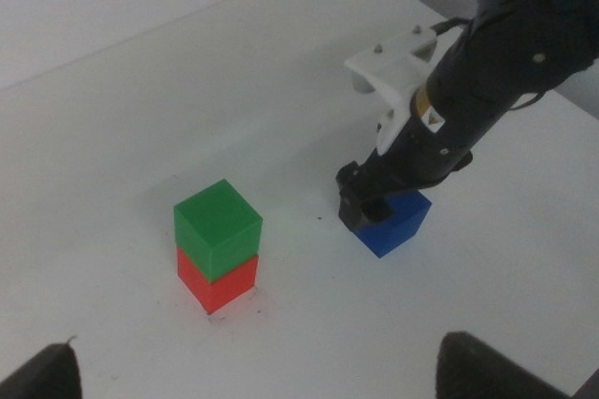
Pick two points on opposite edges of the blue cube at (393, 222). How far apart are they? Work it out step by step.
Real size ≈ 6.9 cm
Endpoints: (369, 247), (421, 194)
Size in the image = √((421 − 369)² + (247 − 194)²) = 74 px
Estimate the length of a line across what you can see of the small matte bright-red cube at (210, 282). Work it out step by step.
Real size ≈ 6.3 cm
Endpoints: (181, 279), (251, 287)
Size in the image = √((251 − 181)² + (287 − 279)²) = 70 px
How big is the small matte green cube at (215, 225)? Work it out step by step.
Real size ≈ 6.7 cm
Endpoints: (195, 194), (240, 263)
Size in the image = √((240 − 195)² + (263 − 194)²) = 82 px
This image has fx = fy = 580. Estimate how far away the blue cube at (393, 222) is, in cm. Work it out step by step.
Depth = focal length × real size / size in the image = 580 × 6.9 / 74 = 54.1 cm
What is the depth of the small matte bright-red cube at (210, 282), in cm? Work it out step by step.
Depth = focal length × real size / size in the image = 580 × 6.3 / 70 = 52.2 cm
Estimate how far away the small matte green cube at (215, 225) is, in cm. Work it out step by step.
Depth = focal length × real size / size in the image = 580 × 6.7 / 82 = 47.4 cm
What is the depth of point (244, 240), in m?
0.455
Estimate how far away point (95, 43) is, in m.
0.739
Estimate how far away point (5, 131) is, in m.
0.637
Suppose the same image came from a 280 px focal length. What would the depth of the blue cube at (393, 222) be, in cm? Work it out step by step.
Depth = focal length × real size / size in the image = 280 × 6.9 / 74 = 26.1 cm
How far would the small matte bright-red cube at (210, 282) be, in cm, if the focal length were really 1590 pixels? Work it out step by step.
Depth = focal length × real size / size in the image = 1590 × 6.3 / 70 = 143.1 cm
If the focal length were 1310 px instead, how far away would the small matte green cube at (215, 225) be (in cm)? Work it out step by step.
Depth = focal length × real size / size in the image = 1310 × 6.7 / 82 = 107.0 cm
